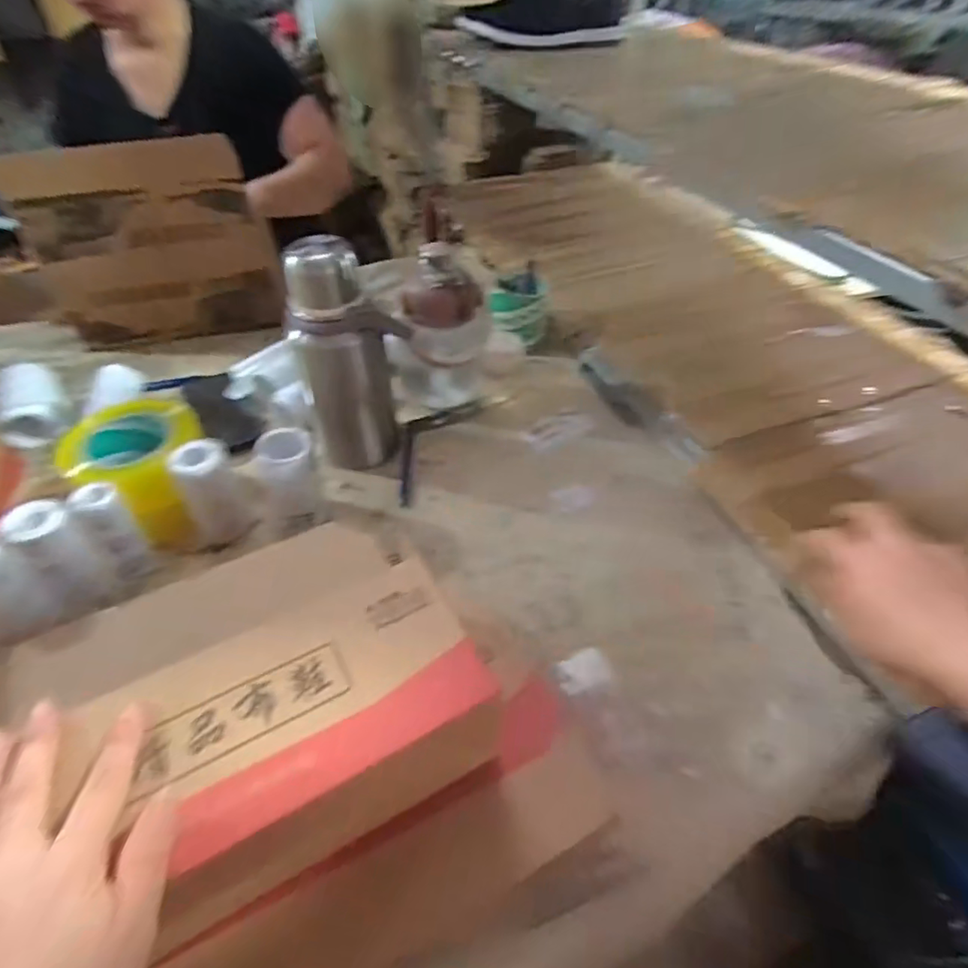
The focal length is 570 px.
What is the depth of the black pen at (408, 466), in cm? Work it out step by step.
Edge pixels: (408, 426), (405, 508)
Physical span parallel to the image plane ≈ 9.5 cm
Span in pixels = √((408 − 405)² + (508 − 426)²) = 82 px
Depth = focal length × physical span ÷ span in pixels = 570 × 9.5 ÷ 82 = 66.0 cm
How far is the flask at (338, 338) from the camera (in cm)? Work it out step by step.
Edge pixels: (312, 235), (383, 464)
Physical span parallel to the image plane ≈ 25.5 cm
Span in pixels = √((383 − 312)² + (464 − 235)²) = 240 px
Depth = focal length × physical span ÷ span in pixels = 570 × 25.5 ÷ 240 = 60.6 cm
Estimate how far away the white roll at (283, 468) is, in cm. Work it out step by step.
Edge pixels: (287, 427), (287, 520)
Physical span parallel to the image plane ≈ 9.3 cm
Span in pixels = 520 − 427 = 93 px
Depth = focal length × physical span ÷ span in pixels = 570 × 9.3 ÷ 93 = 57.0 cm
